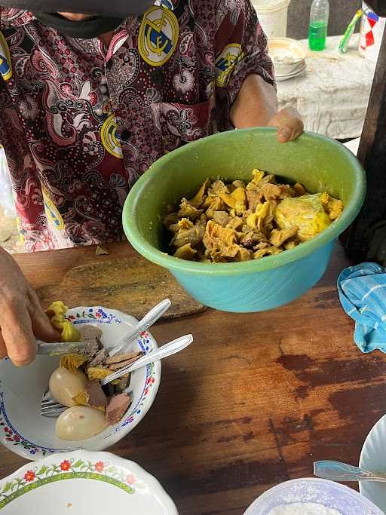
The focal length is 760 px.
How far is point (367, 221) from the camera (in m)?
0.961
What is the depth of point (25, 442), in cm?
79.3
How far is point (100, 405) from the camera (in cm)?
81.8
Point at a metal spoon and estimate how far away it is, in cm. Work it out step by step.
Location: (142, 326)
Edge pixels: (109, 355), (169, 300)
Span in the image = sqrt((169 - 109)^2 + (355 - 300)^2) = 81 px
Actual span ≈ 9.3 cm
Distance from the camera = focal length * actual span / span in the image = 760 * 9.3 / 81 = 87.3 cm
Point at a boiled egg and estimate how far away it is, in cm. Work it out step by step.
Location: (80, 423)
Edge pixels: (55, 428), (105, 418)
Span in the image = sqrt((105 - 55)^2 + (428 - 418)^2) = 51 px
Actual span ≈ 5.3 cm
Distance from the camera = focal length * actual span / span in the image = 760 * 5.3 / 51 = 79.0 cm
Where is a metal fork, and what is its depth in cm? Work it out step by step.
Location: (145, 360)
Edge pixels: (40, 412), (192, 337)
Span in the image = sqrt((192 - 40)^2 + (412 - 337)^2) = 169 px
Actual span ≈ 18.7 cm
Distance from the camera = focal length * actual span / span in the image = 760 * 18.7 / 169 = 84.1 cm
